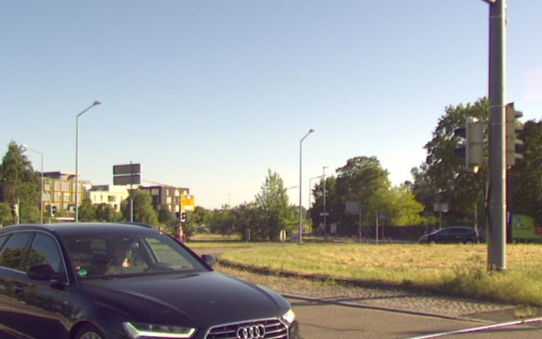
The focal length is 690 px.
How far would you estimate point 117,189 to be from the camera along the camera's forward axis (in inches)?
1593

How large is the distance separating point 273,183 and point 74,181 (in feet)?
89.8

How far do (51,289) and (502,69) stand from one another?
387 inches

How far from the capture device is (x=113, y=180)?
40626mm

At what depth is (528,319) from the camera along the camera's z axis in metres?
11.2

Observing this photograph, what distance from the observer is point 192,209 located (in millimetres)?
65788

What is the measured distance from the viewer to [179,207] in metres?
64.5

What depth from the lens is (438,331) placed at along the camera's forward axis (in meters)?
10.1

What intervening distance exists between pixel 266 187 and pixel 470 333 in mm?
64186

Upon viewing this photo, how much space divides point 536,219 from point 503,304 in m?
74.6

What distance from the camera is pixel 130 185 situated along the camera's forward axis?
131 ft

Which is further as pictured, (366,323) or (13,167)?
(13,167)

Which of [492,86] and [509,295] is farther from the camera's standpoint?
[492,86]

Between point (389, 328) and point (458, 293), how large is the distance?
2.90m

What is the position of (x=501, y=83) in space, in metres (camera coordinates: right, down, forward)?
(4.23, -1.53, 13.24)

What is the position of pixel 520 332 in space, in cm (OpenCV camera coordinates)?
(345, 222, 985)

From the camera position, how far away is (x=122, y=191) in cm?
4036

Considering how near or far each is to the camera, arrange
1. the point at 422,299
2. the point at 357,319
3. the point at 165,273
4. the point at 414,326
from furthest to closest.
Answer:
the point at 422,299 > the point at 357,319 > the point at 414,326 > the point at 165,273

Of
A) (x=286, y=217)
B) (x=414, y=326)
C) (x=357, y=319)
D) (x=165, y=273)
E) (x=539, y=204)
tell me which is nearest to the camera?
(x=165, y=273)

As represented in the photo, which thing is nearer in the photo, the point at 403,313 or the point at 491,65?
the point at 403,313

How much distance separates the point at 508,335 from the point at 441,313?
206 centimetres

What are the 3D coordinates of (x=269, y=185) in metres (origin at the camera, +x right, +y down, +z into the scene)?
(-0.26, 1.68, 73.01)

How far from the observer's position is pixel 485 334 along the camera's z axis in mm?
9889
